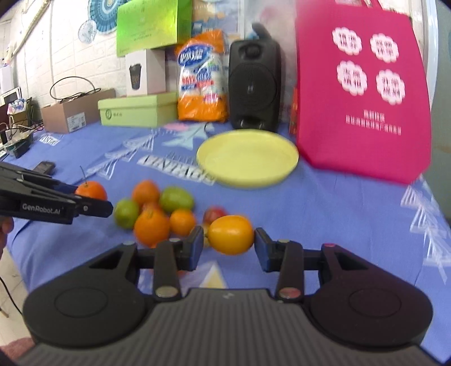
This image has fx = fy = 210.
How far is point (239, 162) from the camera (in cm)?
38.5
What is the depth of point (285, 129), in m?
0.512
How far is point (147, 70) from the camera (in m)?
0.544
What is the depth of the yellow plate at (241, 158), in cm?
37.4
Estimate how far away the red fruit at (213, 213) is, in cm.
24.7
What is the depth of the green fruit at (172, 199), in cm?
28.6
